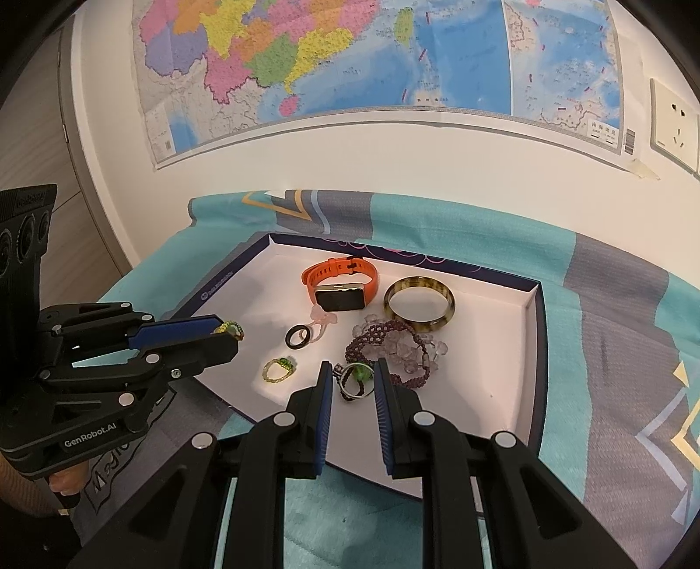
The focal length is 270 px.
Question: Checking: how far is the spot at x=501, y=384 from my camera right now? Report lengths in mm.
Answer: Roughly 162 mm

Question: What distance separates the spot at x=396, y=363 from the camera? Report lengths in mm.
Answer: Roughly 182 mm

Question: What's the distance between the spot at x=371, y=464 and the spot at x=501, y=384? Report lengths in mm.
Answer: Roughly 104 mm

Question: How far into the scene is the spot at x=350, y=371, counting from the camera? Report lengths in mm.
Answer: Roughly 182 mm

